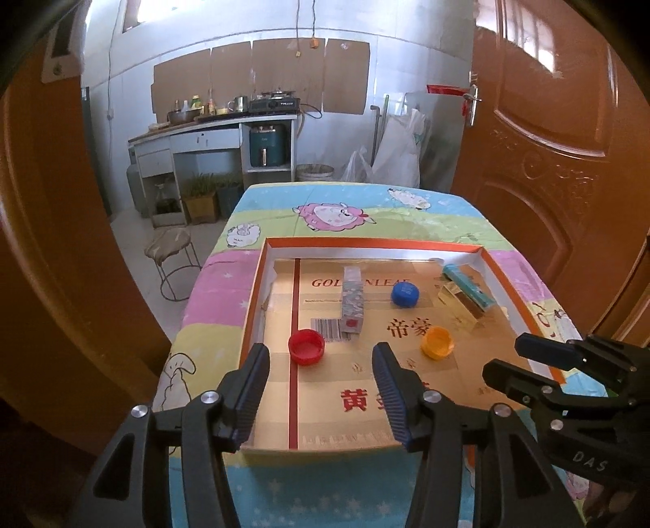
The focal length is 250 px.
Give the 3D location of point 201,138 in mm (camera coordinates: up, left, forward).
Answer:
(909, 758, 1227)

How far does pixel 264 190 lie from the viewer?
49.8cm

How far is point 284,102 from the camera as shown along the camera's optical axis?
115.9cm

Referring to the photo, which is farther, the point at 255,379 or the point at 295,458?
the point at 295,458

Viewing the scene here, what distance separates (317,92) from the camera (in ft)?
4.89

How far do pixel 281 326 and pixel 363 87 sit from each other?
2024mm

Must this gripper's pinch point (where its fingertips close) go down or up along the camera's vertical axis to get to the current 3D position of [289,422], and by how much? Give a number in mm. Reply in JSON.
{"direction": "down", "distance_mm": 68}

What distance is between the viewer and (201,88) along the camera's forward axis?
1.34 m

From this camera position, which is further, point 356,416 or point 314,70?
point 314,70

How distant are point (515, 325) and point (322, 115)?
6.276 ft

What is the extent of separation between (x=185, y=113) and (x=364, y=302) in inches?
68.59

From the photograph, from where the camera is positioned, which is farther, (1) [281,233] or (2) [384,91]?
(2) [384,91]

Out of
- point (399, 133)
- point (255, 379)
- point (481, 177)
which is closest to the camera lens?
point (255, 379)

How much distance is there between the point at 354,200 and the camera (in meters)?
0.46

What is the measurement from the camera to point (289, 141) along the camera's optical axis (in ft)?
4.68

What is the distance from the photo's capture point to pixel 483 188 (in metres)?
0.73

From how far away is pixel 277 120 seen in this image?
1308 mm

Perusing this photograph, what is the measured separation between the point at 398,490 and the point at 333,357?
0.12m

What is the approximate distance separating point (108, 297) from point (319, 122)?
1.94m

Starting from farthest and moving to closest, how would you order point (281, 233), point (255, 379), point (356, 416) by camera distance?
point (281, 233)
point (356, 416)
point (255, 379)

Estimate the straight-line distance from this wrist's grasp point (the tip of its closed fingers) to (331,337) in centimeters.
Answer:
9.3

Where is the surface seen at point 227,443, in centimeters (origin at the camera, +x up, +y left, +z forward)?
(-4.9, 3.0, 6.2)

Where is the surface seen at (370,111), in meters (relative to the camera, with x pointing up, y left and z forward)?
(1.359, -0.372, 1.594)

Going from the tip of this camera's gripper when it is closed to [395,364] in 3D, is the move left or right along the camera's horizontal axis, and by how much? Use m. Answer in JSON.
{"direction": "right", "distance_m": 0.031}

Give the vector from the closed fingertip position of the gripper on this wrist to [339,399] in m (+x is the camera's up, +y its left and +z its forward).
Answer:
(-0.055, -0.013, 0.050)

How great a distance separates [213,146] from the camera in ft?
4.22

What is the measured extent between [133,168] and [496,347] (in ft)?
7.45
